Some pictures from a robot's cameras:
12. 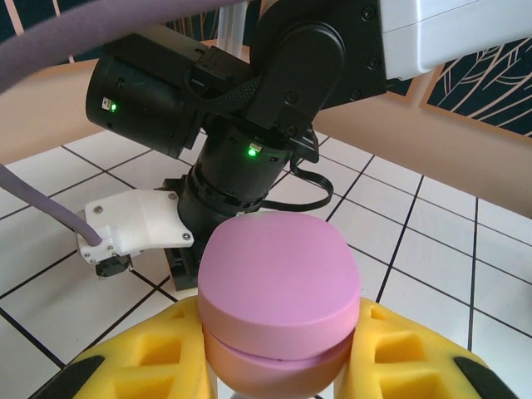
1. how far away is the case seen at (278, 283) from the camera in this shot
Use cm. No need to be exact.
7
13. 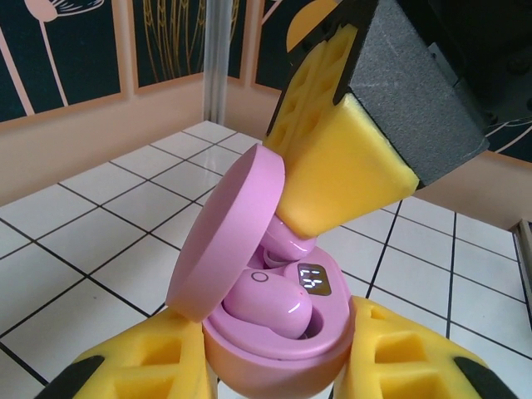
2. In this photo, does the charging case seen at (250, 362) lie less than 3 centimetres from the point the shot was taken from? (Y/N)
N
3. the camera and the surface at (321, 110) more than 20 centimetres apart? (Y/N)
N
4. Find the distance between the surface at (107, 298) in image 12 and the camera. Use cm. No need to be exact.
32
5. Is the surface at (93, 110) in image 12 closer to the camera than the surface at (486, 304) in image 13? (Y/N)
Y
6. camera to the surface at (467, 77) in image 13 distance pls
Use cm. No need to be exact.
11
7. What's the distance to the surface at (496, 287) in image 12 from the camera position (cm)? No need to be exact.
42
